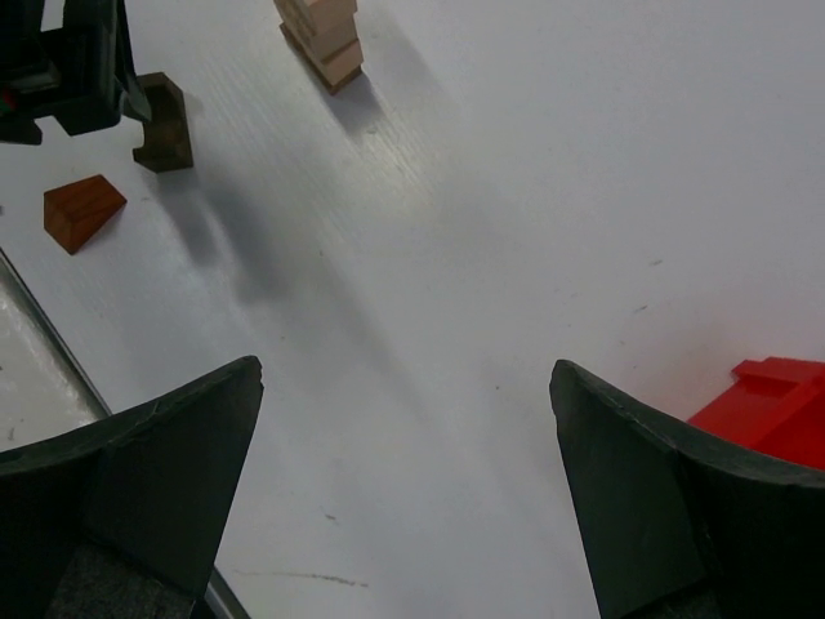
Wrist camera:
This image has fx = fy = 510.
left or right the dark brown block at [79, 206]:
left
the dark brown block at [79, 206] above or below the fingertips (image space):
above
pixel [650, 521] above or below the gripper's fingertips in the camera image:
below
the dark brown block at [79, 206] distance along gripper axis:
0.197 metres
